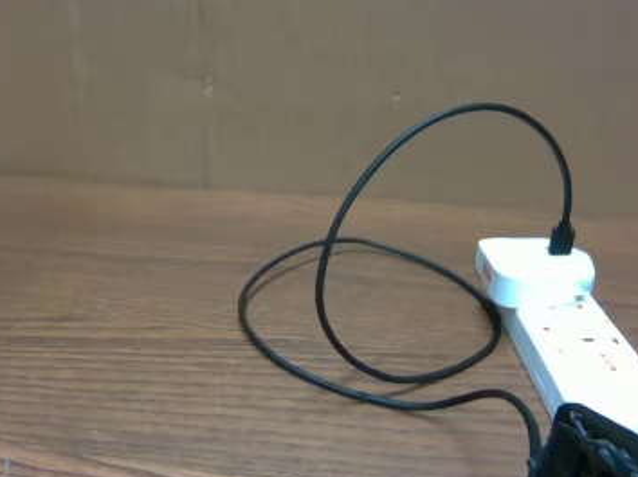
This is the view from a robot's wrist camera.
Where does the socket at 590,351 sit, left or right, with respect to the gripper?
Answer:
right
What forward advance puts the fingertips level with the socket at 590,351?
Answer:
0.215 metres
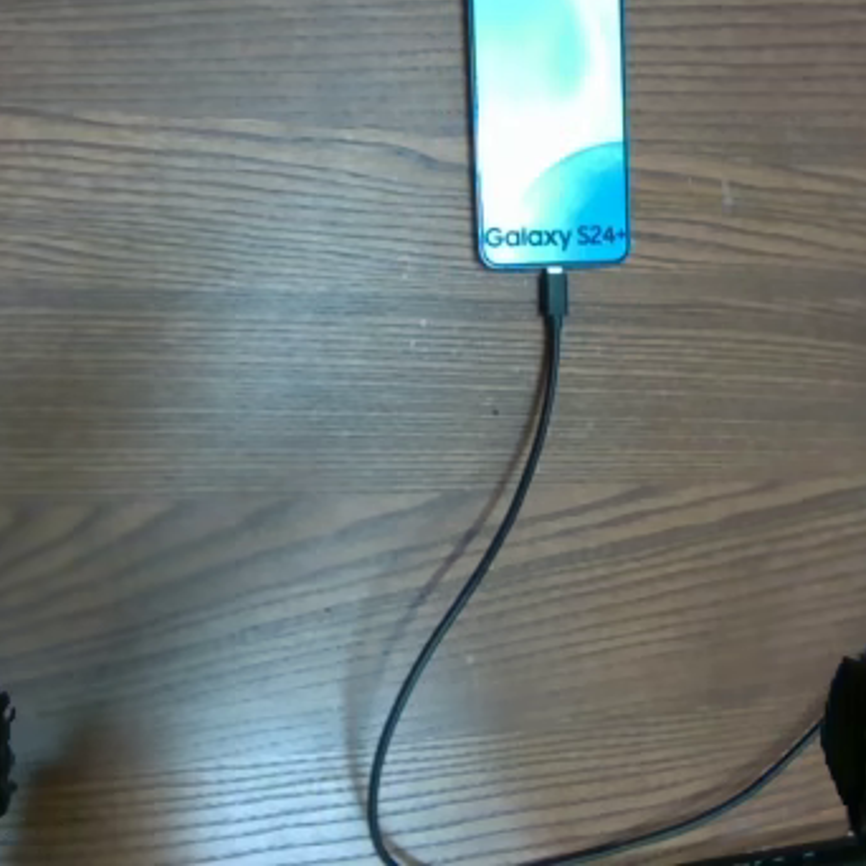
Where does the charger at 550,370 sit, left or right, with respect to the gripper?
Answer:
right
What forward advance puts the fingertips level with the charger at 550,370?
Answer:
0.286 metres
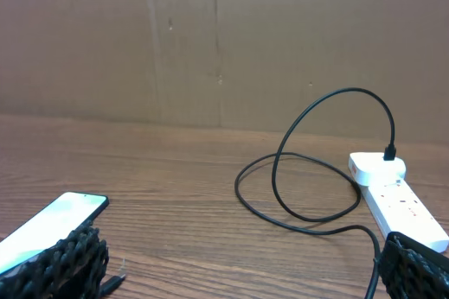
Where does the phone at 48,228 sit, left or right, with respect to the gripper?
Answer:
left
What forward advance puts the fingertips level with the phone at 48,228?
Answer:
0.197 metres
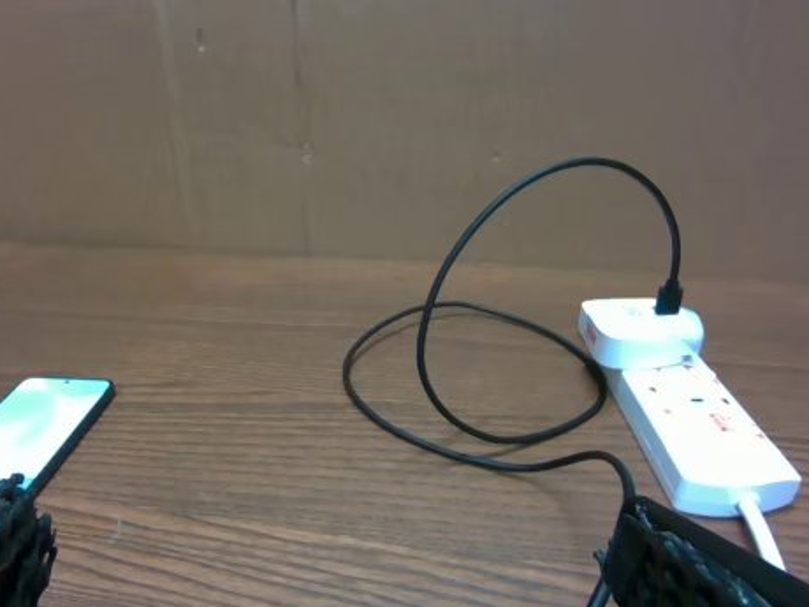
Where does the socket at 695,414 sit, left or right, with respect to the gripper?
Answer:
right
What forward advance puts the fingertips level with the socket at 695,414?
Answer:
0.213 metres
